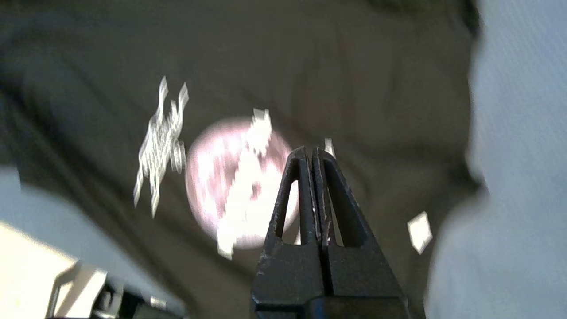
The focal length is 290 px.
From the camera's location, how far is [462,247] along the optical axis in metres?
0.32

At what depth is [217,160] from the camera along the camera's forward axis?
0.34 metres

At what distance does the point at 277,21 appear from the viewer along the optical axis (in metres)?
0.34

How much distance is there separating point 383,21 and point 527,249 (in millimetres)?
303

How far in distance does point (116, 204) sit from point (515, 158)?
1.532 feet

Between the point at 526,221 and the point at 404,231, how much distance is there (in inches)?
5.29

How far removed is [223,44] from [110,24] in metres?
0.14

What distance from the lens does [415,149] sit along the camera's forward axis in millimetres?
318

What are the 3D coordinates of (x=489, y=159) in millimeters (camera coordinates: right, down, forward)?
(230, -1, 317)

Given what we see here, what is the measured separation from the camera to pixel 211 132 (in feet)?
1.11

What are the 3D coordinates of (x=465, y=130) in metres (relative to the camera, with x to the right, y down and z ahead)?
(0.204, -0.034, 0.318)

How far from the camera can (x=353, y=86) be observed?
1.076 ft

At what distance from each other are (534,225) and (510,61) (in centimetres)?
18.5

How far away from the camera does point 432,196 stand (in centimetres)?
30.8

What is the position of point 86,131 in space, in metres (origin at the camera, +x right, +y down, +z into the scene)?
(-0.237, -0.035, 0.338)

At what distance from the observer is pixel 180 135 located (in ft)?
1.12

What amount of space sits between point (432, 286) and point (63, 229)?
0.44 metres

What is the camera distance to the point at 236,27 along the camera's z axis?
33.7cm
